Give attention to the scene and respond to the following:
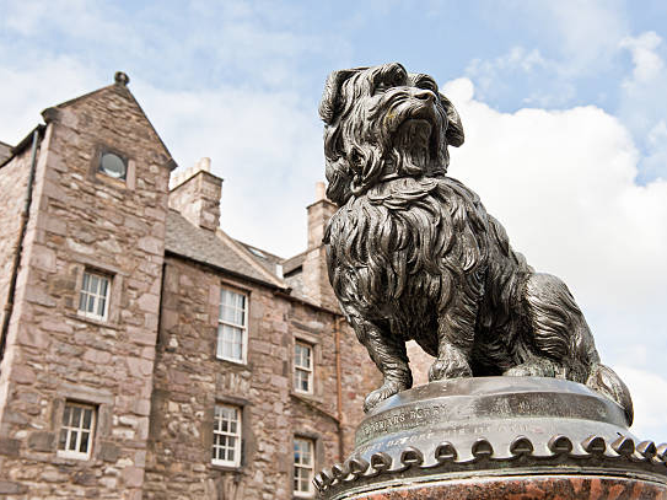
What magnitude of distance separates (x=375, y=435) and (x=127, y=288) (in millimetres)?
11761

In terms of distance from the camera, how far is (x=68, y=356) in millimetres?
12199

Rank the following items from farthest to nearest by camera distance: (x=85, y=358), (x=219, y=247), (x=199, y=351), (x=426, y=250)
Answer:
(x=219, y=247), (x=199, y=351), (x=85, y=358), (x=426, y=250)

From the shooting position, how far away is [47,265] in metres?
12.6

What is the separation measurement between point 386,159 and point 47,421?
10.6m

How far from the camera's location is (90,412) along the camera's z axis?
40.5 feet

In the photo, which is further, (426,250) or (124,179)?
(124,179)

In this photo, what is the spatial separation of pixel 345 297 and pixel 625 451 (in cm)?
127

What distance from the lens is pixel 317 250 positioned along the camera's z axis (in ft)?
63.9

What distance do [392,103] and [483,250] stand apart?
29.0 inches

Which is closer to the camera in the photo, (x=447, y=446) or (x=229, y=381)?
(x=447, y=446)

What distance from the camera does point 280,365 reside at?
16.4 metres

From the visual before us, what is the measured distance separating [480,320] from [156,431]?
1171cm

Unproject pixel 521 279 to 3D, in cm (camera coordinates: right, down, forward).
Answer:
(84, 13, 303)

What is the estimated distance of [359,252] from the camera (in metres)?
2.86

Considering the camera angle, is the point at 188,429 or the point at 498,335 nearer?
the point at 498,335

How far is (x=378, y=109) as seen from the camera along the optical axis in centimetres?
294

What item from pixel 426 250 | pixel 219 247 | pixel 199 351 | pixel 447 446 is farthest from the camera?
pixel 219 247

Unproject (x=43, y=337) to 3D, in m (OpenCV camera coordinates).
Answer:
(-5.09, 1.53, 12.04)

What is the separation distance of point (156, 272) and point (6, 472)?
15.6ft

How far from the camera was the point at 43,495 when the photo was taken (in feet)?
36.4

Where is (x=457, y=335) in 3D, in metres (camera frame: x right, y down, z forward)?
(0.51, 0.35, 2.78)

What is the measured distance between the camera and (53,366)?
12.0 meters
